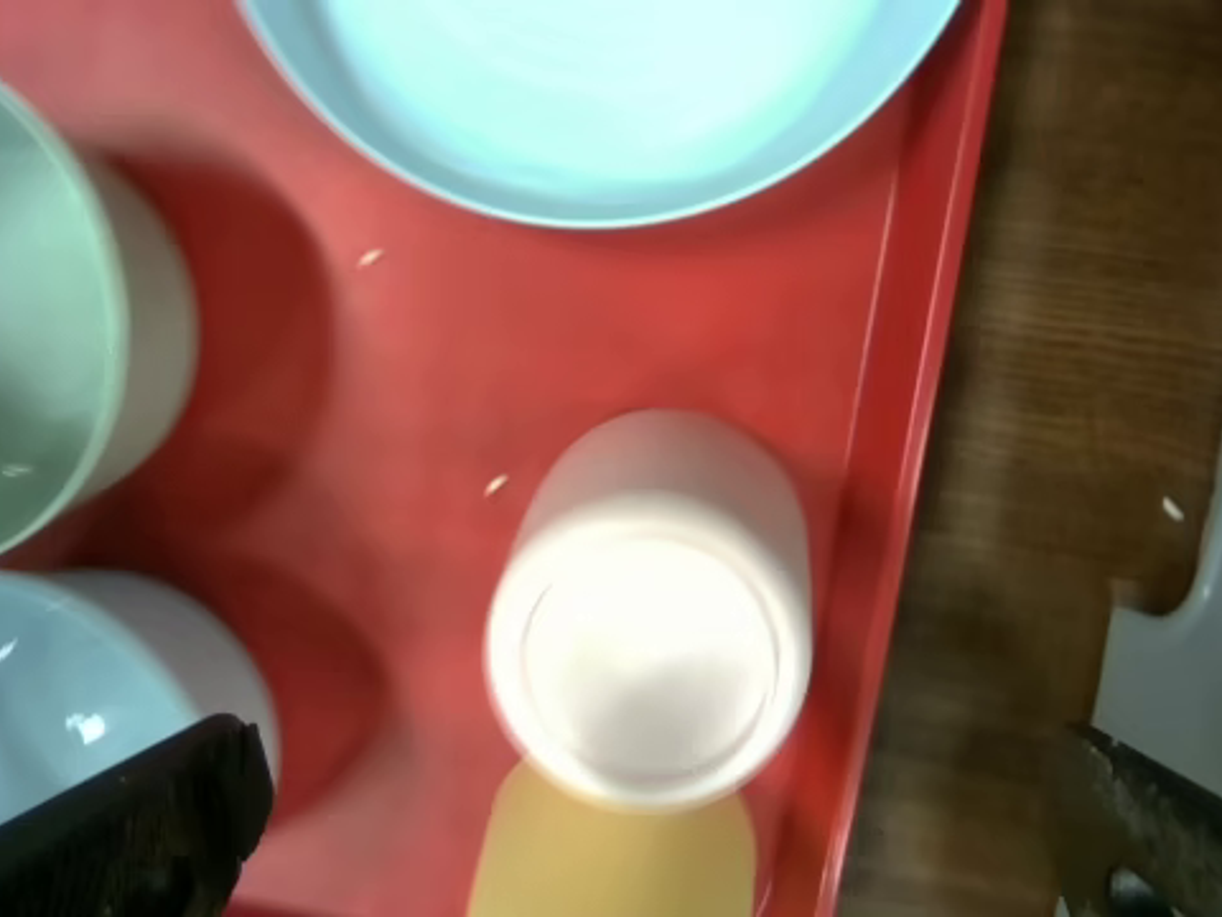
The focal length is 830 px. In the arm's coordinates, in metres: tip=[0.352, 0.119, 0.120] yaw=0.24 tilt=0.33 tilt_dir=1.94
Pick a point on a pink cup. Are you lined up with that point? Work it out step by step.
Pink cup: pixel (653, 625)
Going straight down, the gripper lands at: (658, 632)
Offset right in the image ~ -0.001 m
Offset up in the image ~ 0.001 m
Image right, in the arm's axes = (cos(yaw), sin(yaw)) = (cos(0.24), sin(0.24)) = (0.971, 0.238)
Image up, in the arm's axes = (-sin(yaw), cos(yaw)) = (-0.238, 0.971)
Move = offset right * image right + offset up * image up = -0.001 * (0.971, 0.238) + 0.001 * (-0.238, 0.971) = (-0.001, 0.001) m
Target = tip + move = (0.352, 0.119) + (-0.001, 0.001) = (0.351, 0.120) m
Distance to move = sqrt((-0.001)**2 + 0.001**2) = 0.001 m
Lined up (within 0.02 m)? 0.001 < 0.02, so yes
